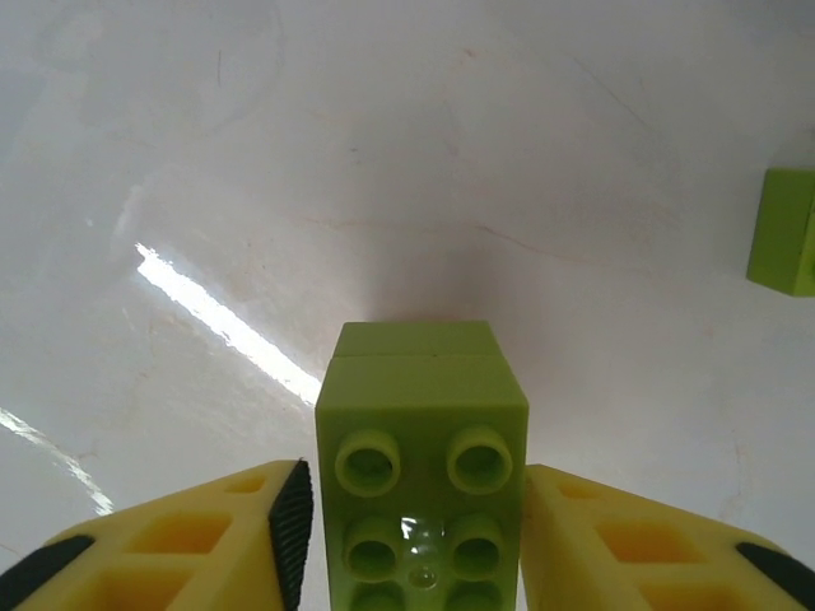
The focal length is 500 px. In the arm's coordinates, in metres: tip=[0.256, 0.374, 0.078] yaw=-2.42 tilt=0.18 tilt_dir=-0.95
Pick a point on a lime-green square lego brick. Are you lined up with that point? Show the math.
Lime-green square lego brick: at (462, 337)
Spot straight below the gripper: (412, 484)
Error right in the image: about 0.011 m
Error up in the image: about 0.023 m
Image right, in the arm's axes = (cos(yaw), sin(yaw)) = (cos(-2.42), sin(-2.42)) = (-0.751, -0.661)
Image up, in the arm's axes = (-sin(yaw), cos(yaw)) = (0.661, -0.751)
Move = error right * image right + error up * image up = 0.011 * (-0.751, -0.661) + 0.023 * (0.661, -0.751) = (0.007, -0.025) m
Goal = tip + move = (0.256, 0.374) + (0.007, -0.025) = (0.263, 0.349) m
Length of the move = sqrt(0.007^2 + (-0.025)^2) = 0.026 m
Lined up (within 0.02 m)? 0.026 >= 0.02, so no
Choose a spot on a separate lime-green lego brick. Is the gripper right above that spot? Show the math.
Separate lime-green lego brick: at (782, 257)
Spot straight below the gripper: (412, 484)
Error right in the image: about 0.099 m
Error up in the image: about 0.034 m
Image right, in the arm's axes = (cos(yaw), sin(yaw)) = (cos(-2.42), sin(-2.42)) = (-0.751, -0.661)
Image up, in the arm's axes = (-sin(yaw), cos(yaw)) = (0.661, -0.751)
Move = error right * image right + error up * image up = 0.099 * (-0.751, -0.661) + 0.034 * (0.661, -0.751) = (-0.052, -0.091) m
Goal = tip + move = (0.256, 0.374) + (-0.052, -0.091) = (0.204, 0.283) m
Length of the move = sqrt((-0.052)^2 + (-0.091)^2) = 0.105 m
Lined up (within 0.02 m)? 0.105 >= 0.02, so no
